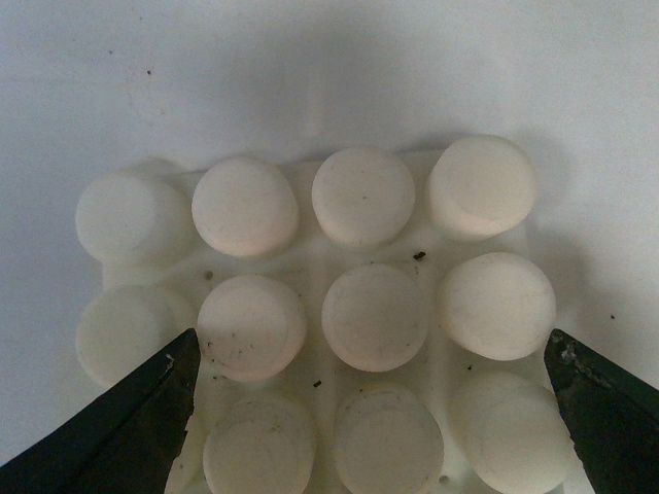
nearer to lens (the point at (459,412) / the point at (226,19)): The point at (459,412)
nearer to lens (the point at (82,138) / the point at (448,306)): The point at (448,306)
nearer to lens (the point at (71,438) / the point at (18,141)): The point at (71,438)
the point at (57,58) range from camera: 14.1cm
